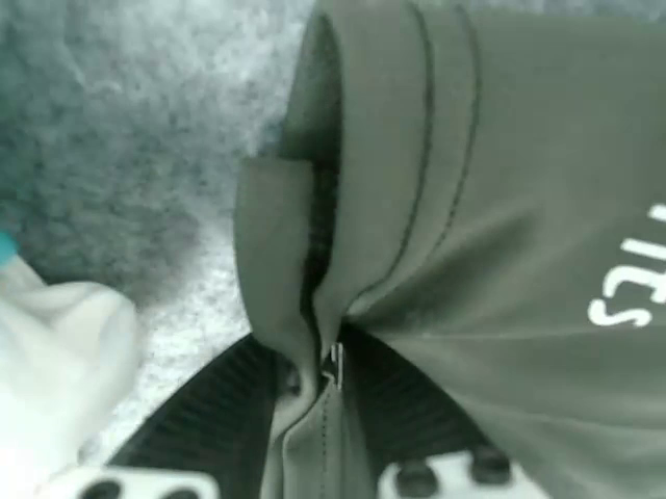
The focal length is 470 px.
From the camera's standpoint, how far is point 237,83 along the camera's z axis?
2.78 inches

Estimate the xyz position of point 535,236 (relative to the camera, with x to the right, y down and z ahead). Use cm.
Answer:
(4.5, -0.3, 10.5)

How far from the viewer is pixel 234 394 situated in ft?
0.32

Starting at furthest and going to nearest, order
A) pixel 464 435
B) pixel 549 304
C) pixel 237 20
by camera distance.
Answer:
1. pixel 549 304
2. pixel 464 435
3. pixel 237 20

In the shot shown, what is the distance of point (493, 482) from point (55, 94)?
0.09m

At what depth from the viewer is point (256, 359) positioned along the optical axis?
0.11m

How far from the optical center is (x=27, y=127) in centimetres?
7.5

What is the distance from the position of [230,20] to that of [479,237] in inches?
2.71

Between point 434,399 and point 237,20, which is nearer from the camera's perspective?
point 237,20

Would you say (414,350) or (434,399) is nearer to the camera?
(434,399)

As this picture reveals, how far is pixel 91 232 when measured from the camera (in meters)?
0.09

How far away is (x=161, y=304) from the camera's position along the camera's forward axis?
0.10 m

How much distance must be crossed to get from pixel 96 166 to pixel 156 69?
0.073ft

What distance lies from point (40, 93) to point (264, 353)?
68 mm

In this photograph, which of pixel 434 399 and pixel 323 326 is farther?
pixel 323 326

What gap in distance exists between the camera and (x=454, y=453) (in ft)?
0.27

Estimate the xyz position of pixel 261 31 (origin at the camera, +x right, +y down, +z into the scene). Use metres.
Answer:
(-0.010, -0.031, 0.066)

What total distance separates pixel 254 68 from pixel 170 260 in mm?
44

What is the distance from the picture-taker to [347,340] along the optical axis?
4.67 inches

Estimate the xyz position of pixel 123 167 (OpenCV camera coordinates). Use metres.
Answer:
(-0.035, -0.014, 0.080)

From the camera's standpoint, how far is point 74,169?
82 mm

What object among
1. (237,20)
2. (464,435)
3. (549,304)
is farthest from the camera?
(549,304)
